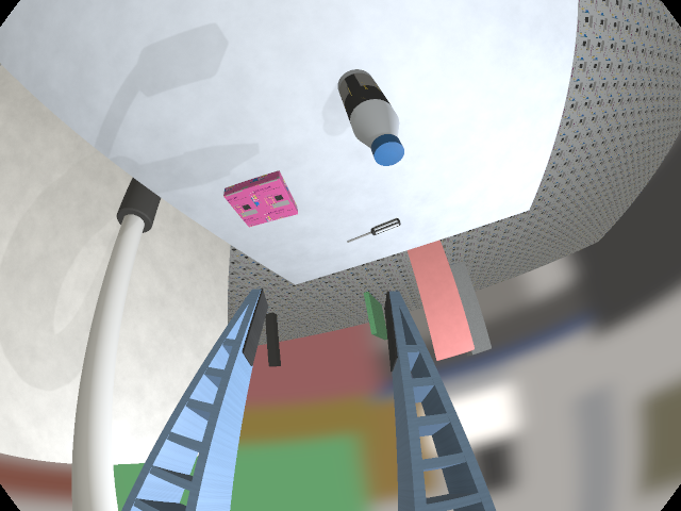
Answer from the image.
<question>Horizontally speaking, is the bottle right of the tool tip?</question>
<answer>Yes.</answer>
<question>Horizontally speaking, is the box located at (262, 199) right of the tool tip?</question>
<answer>No.</answer>
<question>Horizontally speaking, is point (315, 53) right of the tool tip?</question>
<answer>No.</answer>
<question>Horizontally speaking, is point (298, 148) right of the tool tip?</question>
<answer>No.</answer>
<question>Horizontally speaking, is point (226, 30) right of the tool tip?</question>
<answer>No.</answer>
